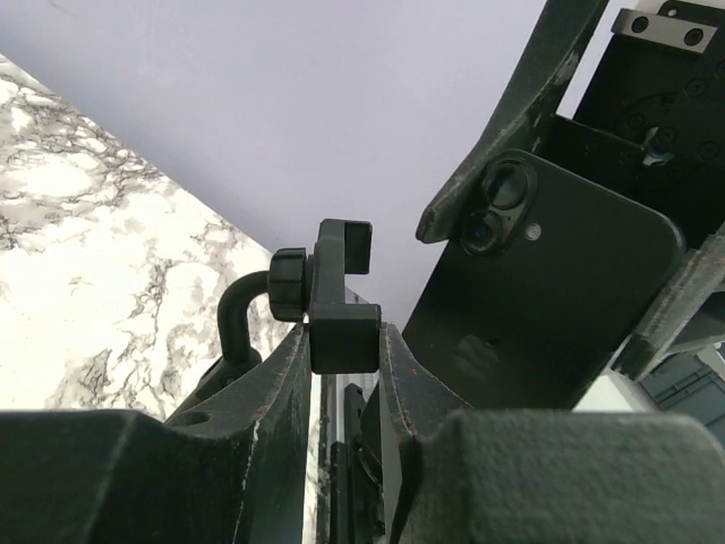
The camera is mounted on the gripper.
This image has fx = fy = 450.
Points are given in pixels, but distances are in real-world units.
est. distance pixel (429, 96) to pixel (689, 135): 43.8 cm
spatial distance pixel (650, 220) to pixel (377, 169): 51.0 cm
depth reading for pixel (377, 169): 61.1 cm
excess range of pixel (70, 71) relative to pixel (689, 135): 35.6 cm
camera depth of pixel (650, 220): 12.3 cm
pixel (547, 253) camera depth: 14.4 cm
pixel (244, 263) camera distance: 55.6 cm
